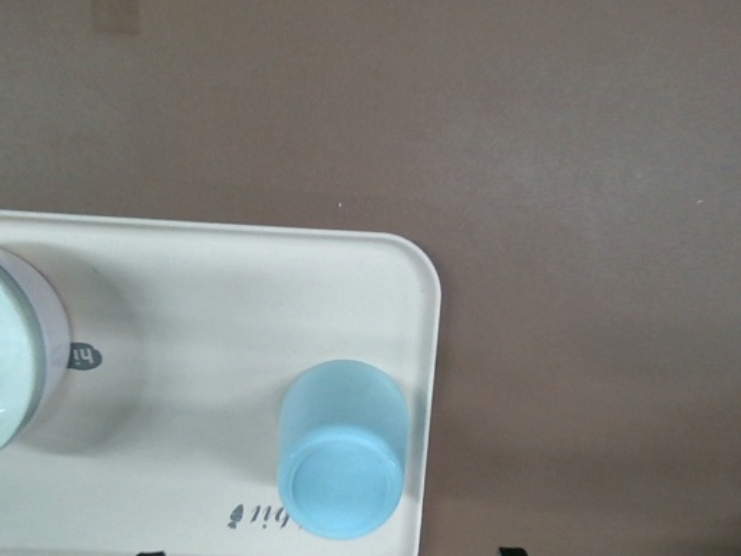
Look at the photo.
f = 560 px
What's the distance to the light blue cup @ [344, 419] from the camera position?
About 251 mm from the camera.
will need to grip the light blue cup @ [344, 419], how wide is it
Just about 59 mm.
